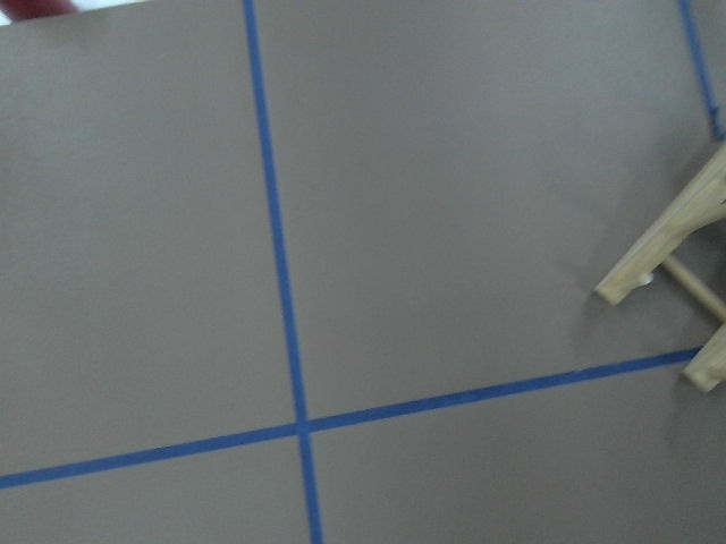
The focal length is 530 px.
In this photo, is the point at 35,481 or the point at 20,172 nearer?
the point at 35,481

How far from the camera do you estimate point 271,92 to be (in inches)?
18.84

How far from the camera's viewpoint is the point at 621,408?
44.0 centimetres

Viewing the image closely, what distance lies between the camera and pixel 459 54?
1.590ft

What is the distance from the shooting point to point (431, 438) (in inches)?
17.19

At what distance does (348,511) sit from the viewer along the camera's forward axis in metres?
0.43

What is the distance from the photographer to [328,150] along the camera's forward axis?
0.47m

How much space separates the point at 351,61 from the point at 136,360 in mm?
326

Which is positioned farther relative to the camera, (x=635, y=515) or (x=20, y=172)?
(x=20, y=172)

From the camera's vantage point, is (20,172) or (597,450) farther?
(20,172)

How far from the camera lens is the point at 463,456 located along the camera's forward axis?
1.426 feet

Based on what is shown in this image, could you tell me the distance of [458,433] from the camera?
1.435ft

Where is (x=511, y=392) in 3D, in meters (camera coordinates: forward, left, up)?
(0.442, -0.124, -0.100)

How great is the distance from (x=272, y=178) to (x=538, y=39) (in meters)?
0.28

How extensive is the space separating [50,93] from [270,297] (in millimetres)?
278

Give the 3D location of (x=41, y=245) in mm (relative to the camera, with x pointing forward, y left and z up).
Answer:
(458, 281, 25)

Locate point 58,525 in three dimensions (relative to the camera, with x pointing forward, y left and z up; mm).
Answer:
(425, 247, -204)

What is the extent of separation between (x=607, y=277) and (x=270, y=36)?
1.208ft

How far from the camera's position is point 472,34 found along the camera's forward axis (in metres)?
0.49

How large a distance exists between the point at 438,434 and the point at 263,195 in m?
0.25

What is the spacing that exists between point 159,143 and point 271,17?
15.7 centimetres
